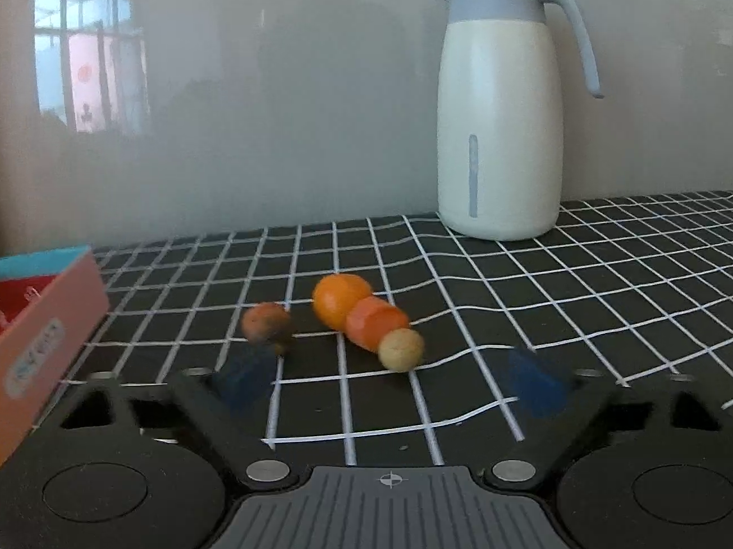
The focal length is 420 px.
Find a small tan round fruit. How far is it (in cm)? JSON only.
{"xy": [399, 351], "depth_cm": 21.7}
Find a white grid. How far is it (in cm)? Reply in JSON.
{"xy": [720, 214], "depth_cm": 42.7}
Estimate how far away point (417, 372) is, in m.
0.227
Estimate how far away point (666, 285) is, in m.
0.289
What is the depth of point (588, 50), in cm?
30.2
